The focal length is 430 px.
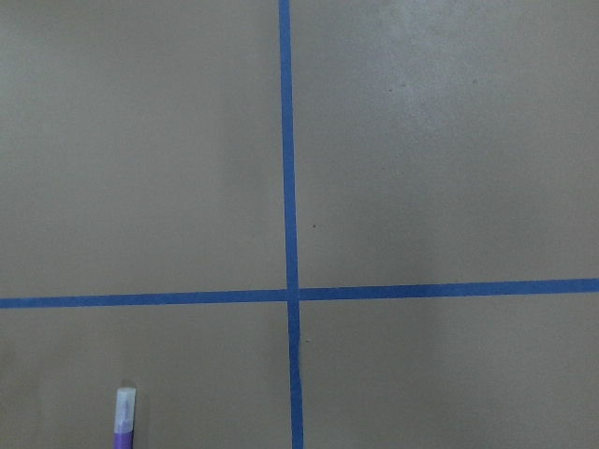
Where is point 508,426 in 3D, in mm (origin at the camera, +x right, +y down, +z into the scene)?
(156, 152, 321)

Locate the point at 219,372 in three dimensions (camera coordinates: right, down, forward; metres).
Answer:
(-0.069, 0.130, 0.374)

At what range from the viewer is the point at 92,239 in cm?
41.4

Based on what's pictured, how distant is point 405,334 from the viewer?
0.344 meters

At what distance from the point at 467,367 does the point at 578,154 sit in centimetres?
18.3

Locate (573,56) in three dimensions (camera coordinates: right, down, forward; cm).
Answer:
(21.2, -12.9, 33.3)

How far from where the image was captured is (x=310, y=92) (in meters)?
0.378

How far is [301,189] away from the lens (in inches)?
14.66

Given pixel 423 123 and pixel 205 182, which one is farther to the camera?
pixel 205 182

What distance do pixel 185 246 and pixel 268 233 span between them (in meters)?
0.079

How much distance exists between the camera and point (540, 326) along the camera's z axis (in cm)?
32.3

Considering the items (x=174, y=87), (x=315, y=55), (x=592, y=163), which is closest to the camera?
(x=592, y=163)

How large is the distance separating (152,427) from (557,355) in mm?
339

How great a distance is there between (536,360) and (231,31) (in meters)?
0.377

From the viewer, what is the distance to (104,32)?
431 millimetres

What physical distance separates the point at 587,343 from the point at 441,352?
103 millimetres

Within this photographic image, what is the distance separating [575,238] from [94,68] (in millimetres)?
455

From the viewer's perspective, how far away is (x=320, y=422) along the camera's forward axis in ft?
1.155

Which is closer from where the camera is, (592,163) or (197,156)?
(592,163)

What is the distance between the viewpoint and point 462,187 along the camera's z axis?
13.52 inches

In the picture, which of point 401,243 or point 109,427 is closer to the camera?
point 401,243

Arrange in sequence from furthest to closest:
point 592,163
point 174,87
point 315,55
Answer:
point 174,87 > point 315,55 > point 592,163

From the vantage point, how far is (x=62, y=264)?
0.419 m
